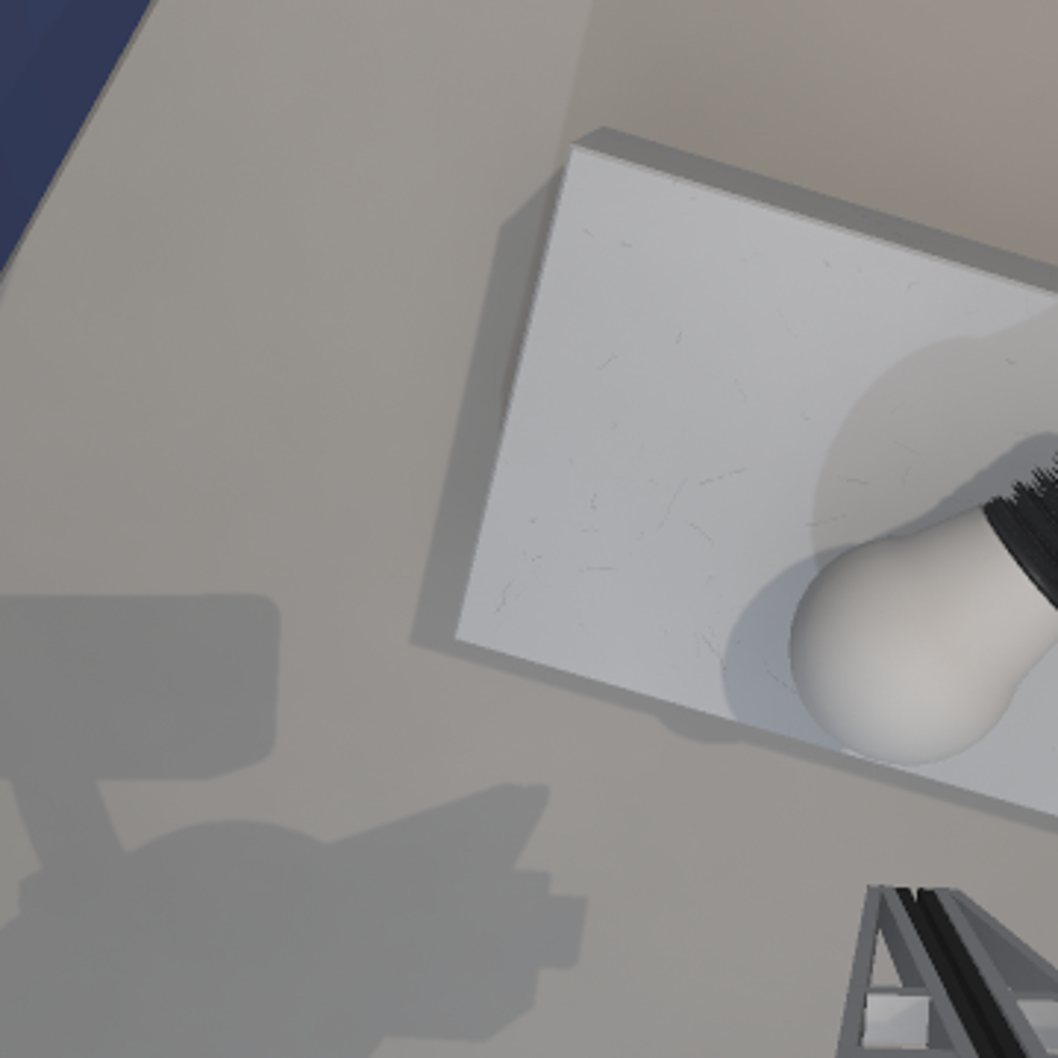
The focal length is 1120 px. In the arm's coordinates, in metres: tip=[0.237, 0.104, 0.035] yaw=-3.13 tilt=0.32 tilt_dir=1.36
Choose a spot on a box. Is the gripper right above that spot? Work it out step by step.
Box: at (941, 383)
Spot straight below the gripper: (865, 624)
Offset right in the picture ≈ 0.013 m
Offset up in the picture ≈ 0.032 m
Picture right, in the arm's axes = (cos(yaw), sin(yaw)) = (cos(-3.13), sin(-3.13)) = (-1.000, -0.012)
Picture up, in the arm's axes = (-sin(yaw), cos(yaw)) = (0.012, -1.000)
Move = offset right × picture right + offset up × picture up = 0.013 × (-1.000, -0.012) + 0.032 × (0.012, -1.000) = (-0.013, -0.032) m
New position = tip + move = (0.237, 0.104) + (-0.013, -0.032) = (0.224, 0.072) m
Distance to move = √((-0.013)² + (-0.032)²) = 0.035 m
Lined up (within 0.02 m)? 0.035 ≥ 0.02, so no
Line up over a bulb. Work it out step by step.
Bulb: at (971, 603)
Spot straight below the gripper: (865, 624)
Offset right in the picture ≈ 0.017 m
Offset up in the picture ≈ 0.005 m
Picture right, in the arm's axes = (cos(yaw), sin(yaw)) = (cos(-3.13), sin(-3.13)) = (-1.000, -0.012)
Picture up, in the arm's axes = (-sin(yaw), cos(yaw)) = (0.012, -1.000)
Move = offset right × picture right + offset up × picture up = 0.017 × (-1.000, -0.012) + 0.005 × (0.012, -1.000) = (-0.017, -0.005) m
New position = tip + move = (0.237, 0.104) + (-0.017, -0.005) = (0.220, 0.099) m
Distance to move = √((-0.017)² + (-0.005)²) = 0.018 m
Already lined up (within 0.02 m)? 0.018 < 0.02, so yes
